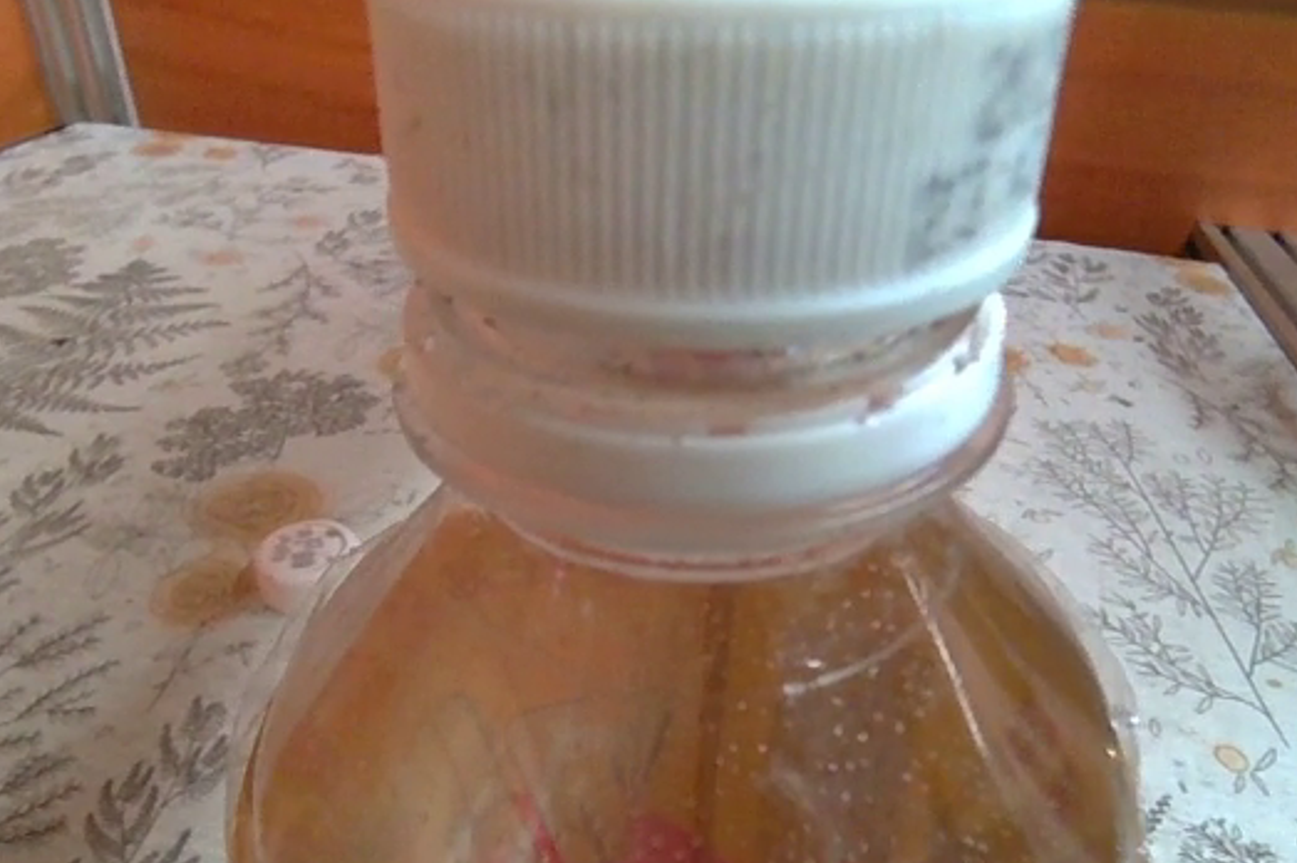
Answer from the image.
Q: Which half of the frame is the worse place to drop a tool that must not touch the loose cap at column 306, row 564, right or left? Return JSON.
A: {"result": "left"}
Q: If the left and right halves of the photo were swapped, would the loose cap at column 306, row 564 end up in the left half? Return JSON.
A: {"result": "no"}
